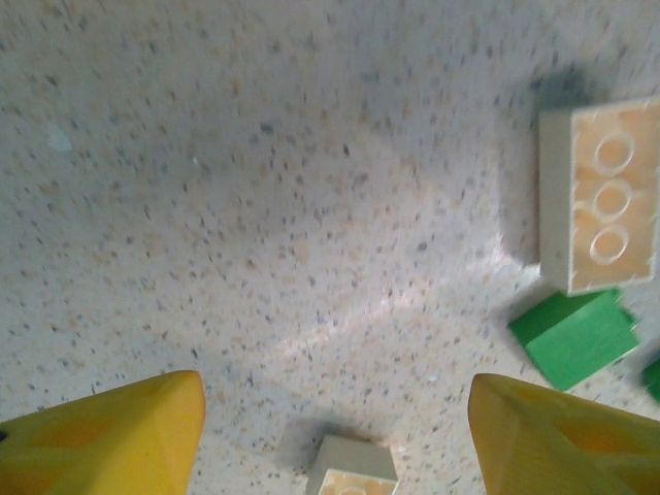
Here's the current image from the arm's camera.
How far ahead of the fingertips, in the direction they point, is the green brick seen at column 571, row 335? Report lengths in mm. 60 mm.
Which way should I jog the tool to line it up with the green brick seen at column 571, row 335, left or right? Right.
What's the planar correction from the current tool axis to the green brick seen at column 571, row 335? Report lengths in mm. 94 mm right / 31 mm down.
